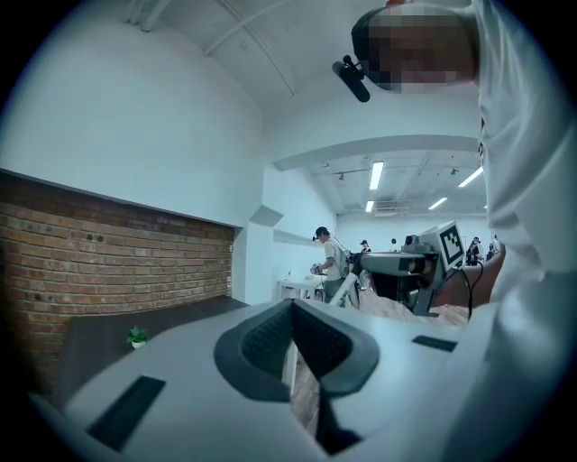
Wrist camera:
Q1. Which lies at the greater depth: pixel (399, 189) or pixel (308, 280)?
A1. Pixel (399, 189).

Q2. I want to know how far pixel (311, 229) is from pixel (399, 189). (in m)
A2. 3.36 metres.

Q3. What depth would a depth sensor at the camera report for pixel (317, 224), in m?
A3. 3.28 metres.

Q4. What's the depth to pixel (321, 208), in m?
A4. 3.64 metres.

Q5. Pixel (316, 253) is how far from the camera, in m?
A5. 3.66 metres.

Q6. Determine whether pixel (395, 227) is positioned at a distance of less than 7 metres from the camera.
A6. Yes.

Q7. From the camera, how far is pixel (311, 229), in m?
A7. 2.88 metres.

